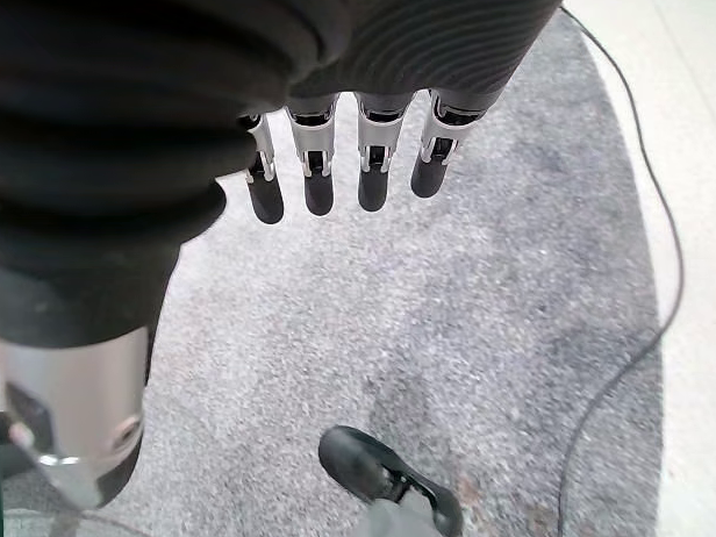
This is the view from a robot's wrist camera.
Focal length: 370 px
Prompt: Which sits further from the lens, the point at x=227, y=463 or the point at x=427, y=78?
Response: the point at x=227, y=463

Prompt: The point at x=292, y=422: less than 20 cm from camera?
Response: no

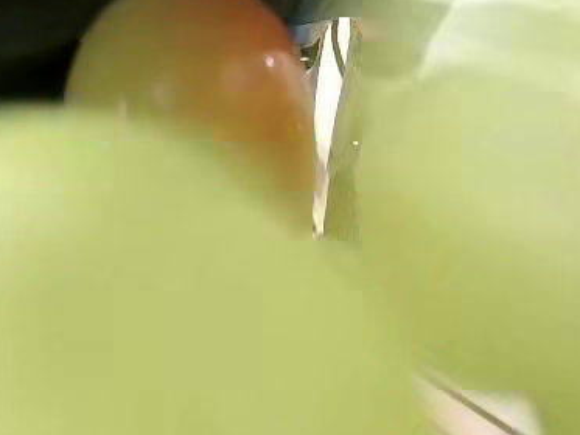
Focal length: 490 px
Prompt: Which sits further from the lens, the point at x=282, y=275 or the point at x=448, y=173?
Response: the point at x=448, y=173

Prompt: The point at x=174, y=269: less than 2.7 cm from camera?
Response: no

